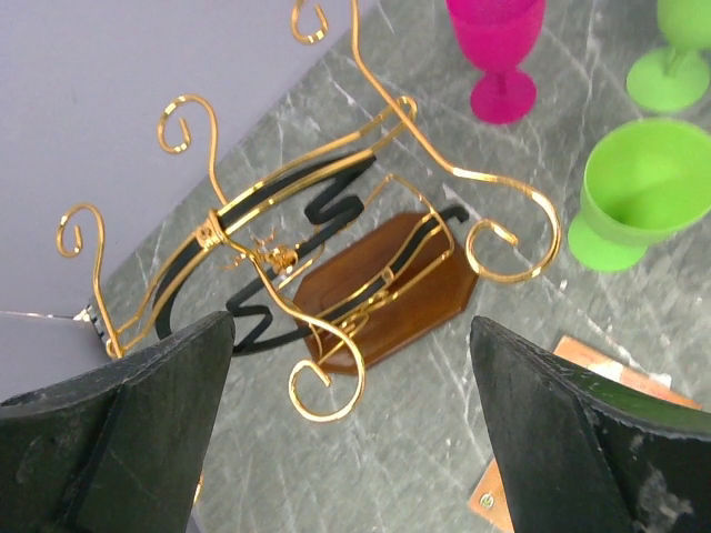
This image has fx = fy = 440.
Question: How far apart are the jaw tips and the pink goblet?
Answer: 328 millimetres

